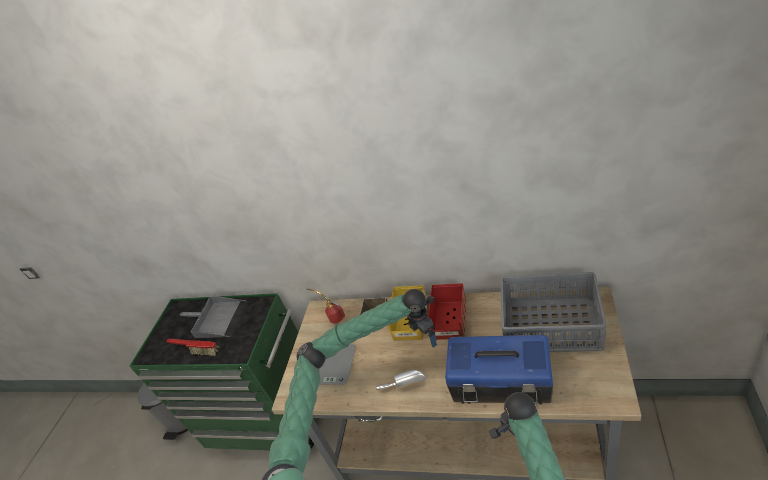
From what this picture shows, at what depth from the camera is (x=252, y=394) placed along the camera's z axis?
99.99 inches

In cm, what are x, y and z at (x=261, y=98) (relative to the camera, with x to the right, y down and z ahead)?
(-47.6, -55.0, 196.8)

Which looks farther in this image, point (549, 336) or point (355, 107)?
point (549, 336)

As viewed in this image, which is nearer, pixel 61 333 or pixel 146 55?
pixel 146 55

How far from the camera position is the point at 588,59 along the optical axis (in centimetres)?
168.2

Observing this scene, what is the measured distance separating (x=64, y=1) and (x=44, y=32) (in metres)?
0.18

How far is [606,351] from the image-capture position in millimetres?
2076

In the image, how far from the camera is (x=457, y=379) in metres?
1.95

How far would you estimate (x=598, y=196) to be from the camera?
2.03 m

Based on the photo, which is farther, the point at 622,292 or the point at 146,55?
the point at 622,292

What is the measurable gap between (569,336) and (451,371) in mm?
570

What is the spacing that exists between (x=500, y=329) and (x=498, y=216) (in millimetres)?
519

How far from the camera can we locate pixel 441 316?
2419 millimetres

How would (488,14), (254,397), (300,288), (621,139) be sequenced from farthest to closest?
(300,288)
(254,397)
(621,139)
(488,14)

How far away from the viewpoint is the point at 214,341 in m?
2.58

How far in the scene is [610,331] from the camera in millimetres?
2142

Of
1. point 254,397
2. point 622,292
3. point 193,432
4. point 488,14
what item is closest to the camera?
point 488,14

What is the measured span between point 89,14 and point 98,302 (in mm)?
1826

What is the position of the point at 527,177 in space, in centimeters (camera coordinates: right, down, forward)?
(57.2, -24.9, 201.9)

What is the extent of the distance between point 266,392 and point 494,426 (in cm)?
118.6

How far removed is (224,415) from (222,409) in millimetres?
83

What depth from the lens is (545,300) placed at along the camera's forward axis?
233.3 cm

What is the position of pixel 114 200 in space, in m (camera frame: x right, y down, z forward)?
(-1.310, -0.192, 2.463)
